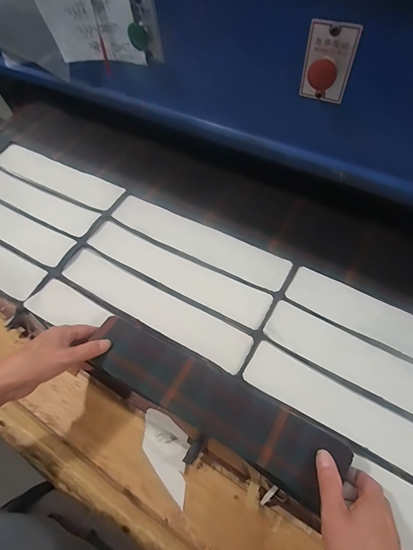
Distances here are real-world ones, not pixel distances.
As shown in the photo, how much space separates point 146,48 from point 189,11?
0.098 meters

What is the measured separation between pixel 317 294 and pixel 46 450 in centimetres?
46.9

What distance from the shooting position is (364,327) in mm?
462

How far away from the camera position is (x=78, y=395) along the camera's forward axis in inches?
19.19

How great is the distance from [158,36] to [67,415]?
633 mm

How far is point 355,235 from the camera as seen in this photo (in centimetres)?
53.5

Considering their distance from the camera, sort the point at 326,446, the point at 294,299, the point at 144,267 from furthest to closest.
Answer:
the point at 144,267 > the point at 294,299 > the point at 326,446

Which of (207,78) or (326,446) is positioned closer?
(326,446)

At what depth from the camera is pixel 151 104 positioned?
62.6 centimetres

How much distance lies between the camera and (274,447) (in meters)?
0.367

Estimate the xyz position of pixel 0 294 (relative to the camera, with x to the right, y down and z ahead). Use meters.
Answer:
(-0.378, 0.036, 0.553)

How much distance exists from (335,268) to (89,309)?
42.8cm

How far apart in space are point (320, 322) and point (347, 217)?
0.211m

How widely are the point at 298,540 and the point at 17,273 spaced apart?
23.73 inches

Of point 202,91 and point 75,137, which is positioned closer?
point 202,91

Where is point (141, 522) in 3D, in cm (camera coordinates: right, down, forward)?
(-8.3, 31.7, 38.5)

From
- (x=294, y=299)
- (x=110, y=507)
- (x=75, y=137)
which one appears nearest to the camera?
(x=110, y=507)

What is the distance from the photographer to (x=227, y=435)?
38.0 cm

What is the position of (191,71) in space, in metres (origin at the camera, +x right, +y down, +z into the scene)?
(-0.026, -0.358, 0.530)

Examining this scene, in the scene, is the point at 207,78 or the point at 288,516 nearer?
the point at 288,516

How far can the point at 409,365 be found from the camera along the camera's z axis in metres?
0.431

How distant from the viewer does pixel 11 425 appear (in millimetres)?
448

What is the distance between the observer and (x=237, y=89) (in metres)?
0.528
